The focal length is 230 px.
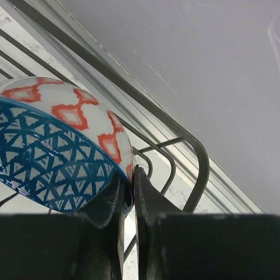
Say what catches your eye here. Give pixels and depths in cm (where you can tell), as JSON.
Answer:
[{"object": "dish rack", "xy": [199, 153]}, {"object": "small blue-patterned bowl", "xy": [41, 146], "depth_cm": 16.9}]

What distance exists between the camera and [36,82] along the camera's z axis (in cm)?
11.6

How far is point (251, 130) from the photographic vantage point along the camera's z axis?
23.7cm

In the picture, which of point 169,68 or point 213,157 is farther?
point 213,157

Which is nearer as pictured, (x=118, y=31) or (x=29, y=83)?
(x=29, y=83)

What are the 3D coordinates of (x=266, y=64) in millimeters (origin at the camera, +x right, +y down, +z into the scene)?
(94, -56, 171)

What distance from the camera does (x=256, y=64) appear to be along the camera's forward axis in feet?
0.578

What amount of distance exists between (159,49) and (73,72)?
9.3 centimetres

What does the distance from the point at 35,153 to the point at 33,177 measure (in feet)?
0.065

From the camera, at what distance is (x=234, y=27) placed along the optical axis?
0.164m

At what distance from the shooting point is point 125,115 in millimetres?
267

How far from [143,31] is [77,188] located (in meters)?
0.163

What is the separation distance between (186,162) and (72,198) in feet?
0.501

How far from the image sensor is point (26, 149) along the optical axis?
167 mm

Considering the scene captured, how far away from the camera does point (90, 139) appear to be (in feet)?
0.338

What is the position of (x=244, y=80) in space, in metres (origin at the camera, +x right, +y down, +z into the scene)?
(0.088, -0.050, 0.195)

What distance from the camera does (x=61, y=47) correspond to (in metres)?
0.243
